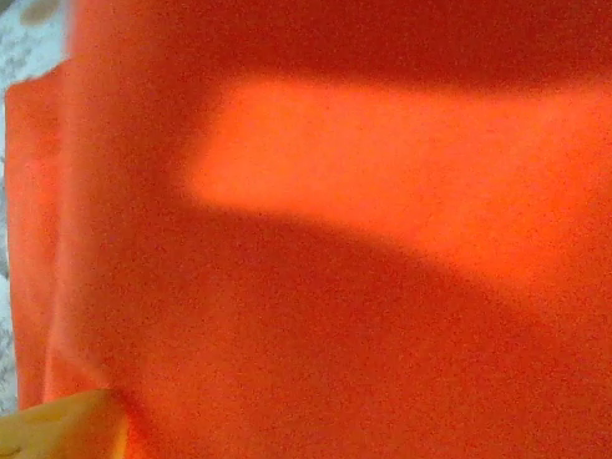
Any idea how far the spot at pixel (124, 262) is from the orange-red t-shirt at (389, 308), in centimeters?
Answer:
5.4 cm.
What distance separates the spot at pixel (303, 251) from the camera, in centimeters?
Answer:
9.5 cm.
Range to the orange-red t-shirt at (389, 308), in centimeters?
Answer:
9.1 cm.
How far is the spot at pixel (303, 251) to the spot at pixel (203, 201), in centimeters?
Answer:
2.2 cm.
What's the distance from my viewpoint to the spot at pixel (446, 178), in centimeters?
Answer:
9.4 cm.
